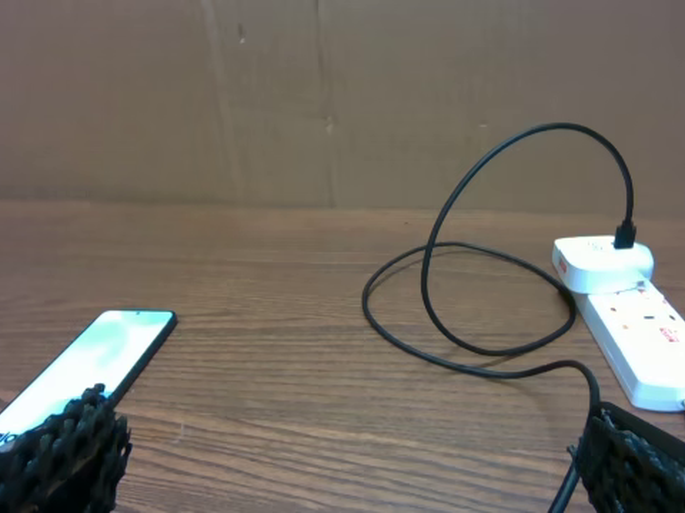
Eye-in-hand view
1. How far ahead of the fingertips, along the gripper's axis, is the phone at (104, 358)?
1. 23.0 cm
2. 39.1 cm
1
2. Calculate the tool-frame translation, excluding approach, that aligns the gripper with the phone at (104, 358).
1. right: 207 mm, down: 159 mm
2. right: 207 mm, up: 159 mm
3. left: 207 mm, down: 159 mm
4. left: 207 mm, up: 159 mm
3
